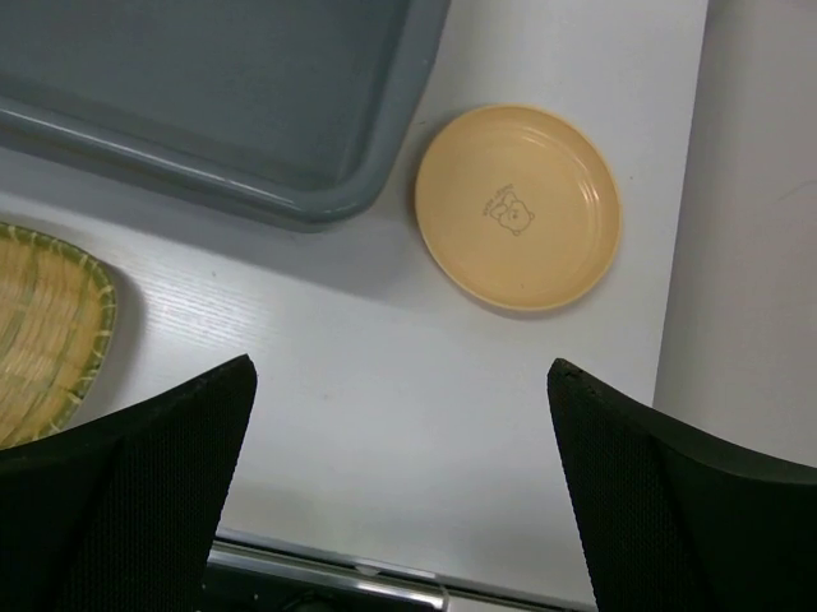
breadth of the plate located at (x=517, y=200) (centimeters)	20
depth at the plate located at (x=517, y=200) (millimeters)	479
